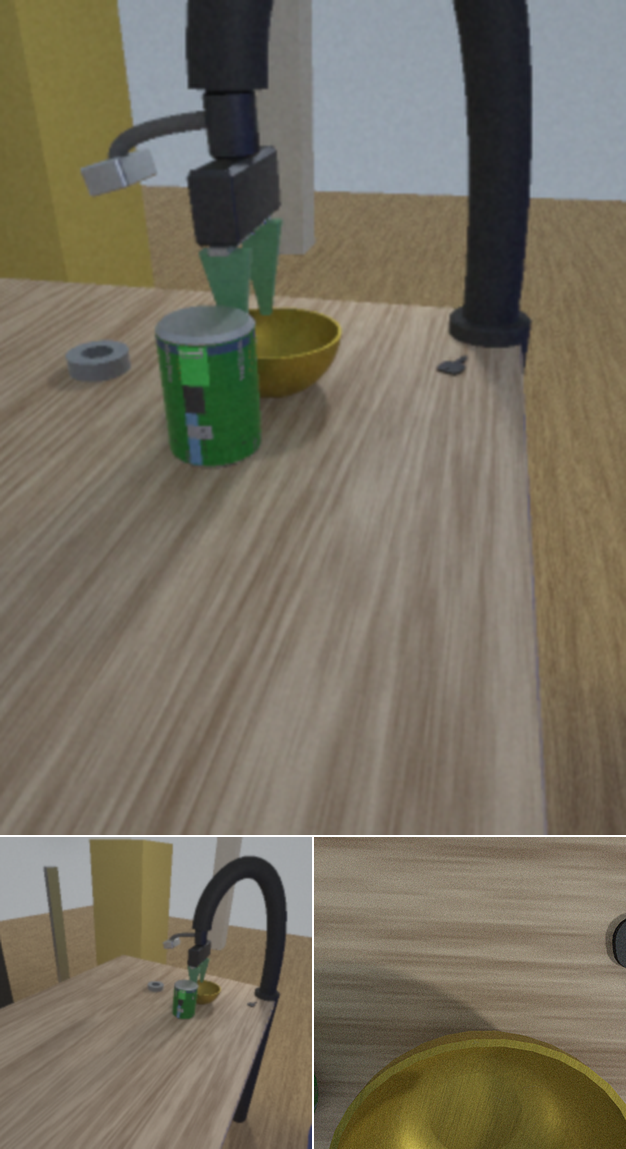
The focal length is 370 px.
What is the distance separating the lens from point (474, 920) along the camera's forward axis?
181mm

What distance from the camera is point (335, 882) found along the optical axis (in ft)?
0.564

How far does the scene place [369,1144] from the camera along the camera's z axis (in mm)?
179

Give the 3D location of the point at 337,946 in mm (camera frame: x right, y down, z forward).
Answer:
(-65, -23, 179)

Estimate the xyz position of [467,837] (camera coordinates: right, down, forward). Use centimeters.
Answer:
(-0.1, -7.1, 17.1)

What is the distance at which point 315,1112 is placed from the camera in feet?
0.640

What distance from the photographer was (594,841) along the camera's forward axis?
176 millimetres

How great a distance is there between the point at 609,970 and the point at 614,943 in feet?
0.044

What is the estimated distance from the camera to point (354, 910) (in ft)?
0.577

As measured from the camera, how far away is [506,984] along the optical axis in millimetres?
190

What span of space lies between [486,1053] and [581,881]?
95 millimetres

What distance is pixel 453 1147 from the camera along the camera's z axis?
208 mm

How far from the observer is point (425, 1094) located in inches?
7.77

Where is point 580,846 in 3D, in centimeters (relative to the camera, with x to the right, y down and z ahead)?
(5.1, -6.8, 17.6)
